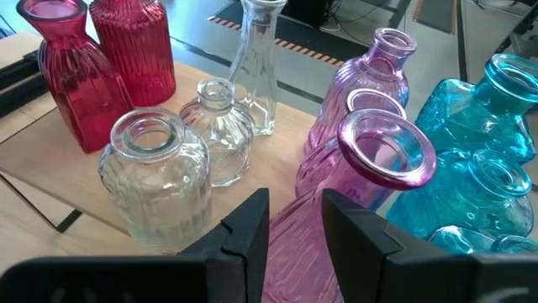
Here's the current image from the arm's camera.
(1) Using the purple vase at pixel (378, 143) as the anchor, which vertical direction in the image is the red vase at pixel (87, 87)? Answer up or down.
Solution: Up
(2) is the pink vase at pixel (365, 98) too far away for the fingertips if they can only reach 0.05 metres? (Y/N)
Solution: Y
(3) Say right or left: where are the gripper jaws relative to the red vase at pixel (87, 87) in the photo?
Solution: Right
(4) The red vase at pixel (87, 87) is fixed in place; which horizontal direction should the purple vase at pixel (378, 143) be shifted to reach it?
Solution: Left
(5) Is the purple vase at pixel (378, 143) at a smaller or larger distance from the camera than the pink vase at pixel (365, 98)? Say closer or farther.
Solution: Closer
